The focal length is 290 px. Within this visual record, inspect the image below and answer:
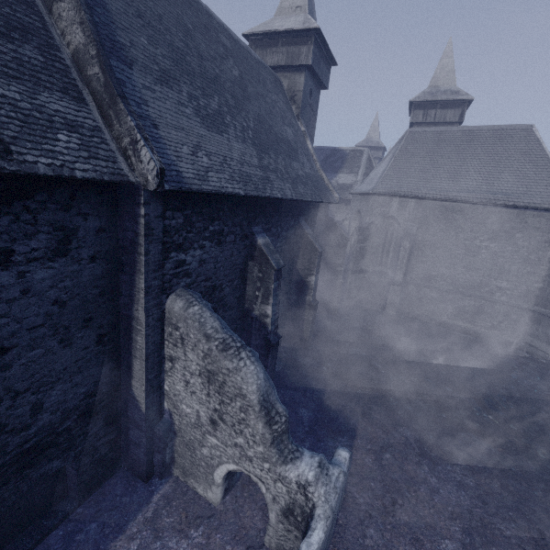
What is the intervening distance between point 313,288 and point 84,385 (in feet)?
31.1

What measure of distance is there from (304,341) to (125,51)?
1211 centimetres

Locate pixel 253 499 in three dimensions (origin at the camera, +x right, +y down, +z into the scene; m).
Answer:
(-0.51, 5.31, 7.10)

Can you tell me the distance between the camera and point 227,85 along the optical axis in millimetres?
9755

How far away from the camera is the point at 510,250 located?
52.1 ft

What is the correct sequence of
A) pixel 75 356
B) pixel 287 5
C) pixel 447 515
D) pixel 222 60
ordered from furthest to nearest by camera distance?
pixel 287 5 → pixel 222 60 → pixel 447 515 → pixel 75 356

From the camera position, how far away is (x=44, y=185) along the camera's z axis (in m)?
4.44

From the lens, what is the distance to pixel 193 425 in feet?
22.2

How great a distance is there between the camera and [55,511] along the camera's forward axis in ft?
20.5

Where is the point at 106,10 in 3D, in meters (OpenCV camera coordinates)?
(-3.46, -5.41, 5.84)

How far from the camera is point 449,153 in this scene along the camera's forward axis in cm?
1827

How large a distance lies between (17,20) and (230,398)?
7667 mm

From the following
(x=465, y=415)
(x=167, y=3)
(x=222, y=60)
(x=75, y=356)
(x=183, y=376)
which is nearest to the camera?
(x=75, y=356)

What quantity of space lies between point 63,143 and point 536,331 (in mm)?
20740

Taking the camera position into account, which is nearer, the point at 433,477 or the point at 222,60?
the point at 433,477

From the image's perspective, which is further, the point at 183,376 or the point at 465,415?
the point at 465,415

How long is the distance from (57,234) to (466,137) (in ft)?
72.1

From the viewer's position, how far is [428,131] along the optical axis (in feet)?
64.0

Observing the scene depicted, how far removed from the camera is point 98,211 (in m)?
5.31

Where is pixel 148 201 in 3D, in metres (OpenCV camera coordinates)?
(-2.38, -1.38, 5.47)

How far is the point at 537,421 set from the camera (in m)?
10.9

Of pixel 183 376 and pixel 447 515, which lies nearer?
pixel 183 376

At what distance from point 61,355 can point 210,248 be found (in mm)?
3800
